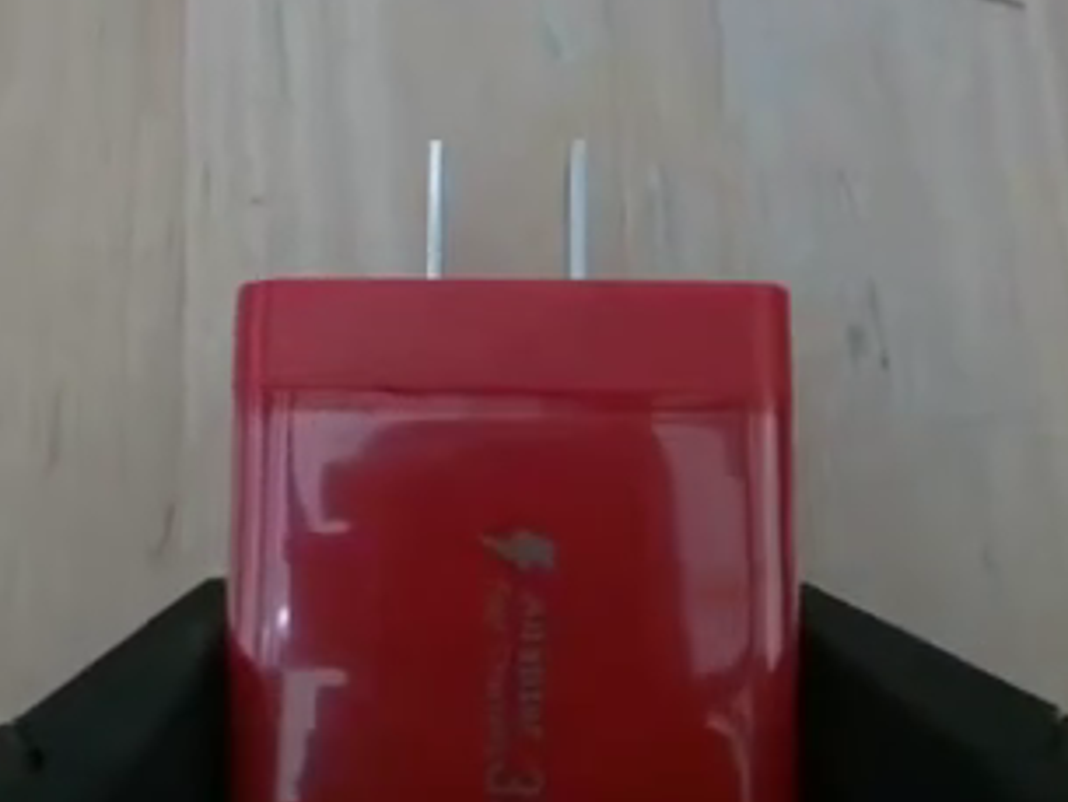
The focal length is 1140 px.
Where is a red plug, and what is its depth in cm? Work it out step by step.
Position in the image: (516, 611)
Edge pixels: (231, 568), (791, 581)
Size in pixels = √((791 - 231)² + (581 - 568)²) = 560 px
Actual size ≈ 4.3 cm
Distance = focal length · actual size / size in pixels = 1140 · 4.3 / 560 = 8.8 cm
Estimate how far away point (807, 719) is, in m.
0.087
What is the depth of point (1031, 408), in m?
0.104
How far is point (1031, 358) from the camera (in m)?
0.104
